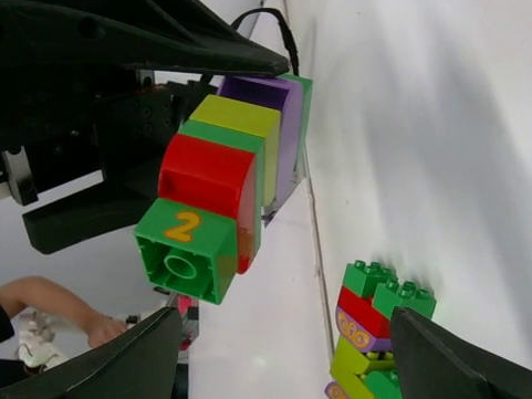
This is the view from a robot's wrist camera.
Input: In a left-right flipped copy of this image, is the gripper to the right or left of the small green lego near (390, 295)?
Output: right
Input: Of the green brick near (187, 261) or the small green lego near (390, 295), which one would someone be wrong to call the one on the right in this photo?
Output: the green brick
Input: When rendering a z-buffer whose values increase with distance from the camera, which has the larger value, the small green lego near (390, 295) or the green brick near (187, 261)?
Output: the small green lego
